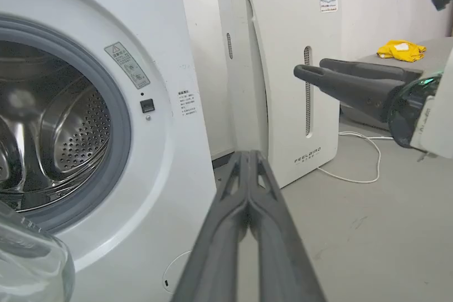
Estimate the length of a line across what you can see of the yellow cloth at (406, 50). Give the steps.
True size ≈ 20.4 cm
Edge pixels: (380, 47), (422, 53)
Size in the image = √((422 − 380)² + (53 − 47)²) = 42 px
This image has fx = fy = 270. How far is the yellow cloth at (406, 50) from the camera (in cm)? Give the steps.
Distance = focal length × true size ÷ size in the image = 270 × 20.4 ÷ 42 = 131.1 cm
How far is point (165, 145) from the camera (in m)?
0.523
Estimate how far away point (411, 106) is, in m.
0.163
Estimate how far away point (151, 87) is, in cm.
47.7
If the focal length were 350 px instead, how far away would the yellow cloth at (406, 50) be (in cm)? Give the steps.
Distance = focal length × true size ÷ size in the image = 350 × 20.4 ÷ 42 = 170.0 cm
